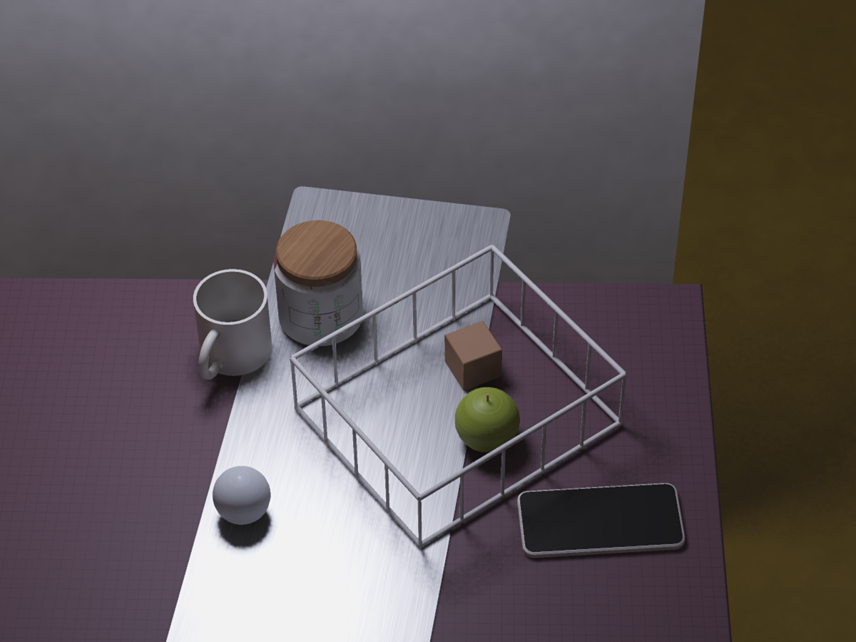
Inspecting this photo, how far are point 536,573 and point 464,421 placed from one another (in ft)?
0.554

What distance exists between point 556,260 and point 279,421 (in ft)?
2.128

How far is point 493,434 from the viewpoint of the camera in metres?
2.127

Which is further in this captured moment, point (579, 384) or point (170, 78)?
point (170, 78)

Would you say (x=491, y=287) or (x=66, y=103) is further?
(x=66, y=103)

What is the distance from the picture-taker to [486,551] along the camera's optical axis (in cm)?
209.2

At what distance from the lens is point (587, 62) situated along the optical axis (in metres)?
2.480

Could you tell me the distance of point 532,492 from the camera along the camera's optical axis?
6.978 ft

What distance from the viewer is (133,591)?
6.774 ft

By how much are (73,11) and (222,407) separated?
1.728ft

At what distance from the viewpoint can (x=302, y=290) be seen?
219.1 centimetres

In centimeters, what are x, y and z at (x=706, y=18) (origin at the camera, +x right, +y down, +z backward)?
(51.3, -55.6, -399.9)

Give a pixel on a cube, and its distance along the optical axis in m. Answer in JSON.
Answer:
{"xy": [473, 355], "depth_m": 2.192}

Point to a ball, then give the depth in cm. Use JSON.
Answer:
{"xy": [241, 494], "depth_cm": 207.2}

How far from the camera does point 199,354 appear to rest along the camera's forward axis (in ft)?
7.402

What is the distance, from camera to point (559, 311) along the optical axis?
2.179m

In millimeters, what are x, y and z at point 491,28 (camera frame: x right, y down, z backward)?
(71, -330, -2444)

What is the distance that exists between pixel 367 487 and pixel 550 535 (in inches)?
7.37

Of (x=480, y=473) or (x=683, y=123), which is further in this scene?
(x=683, y=123)
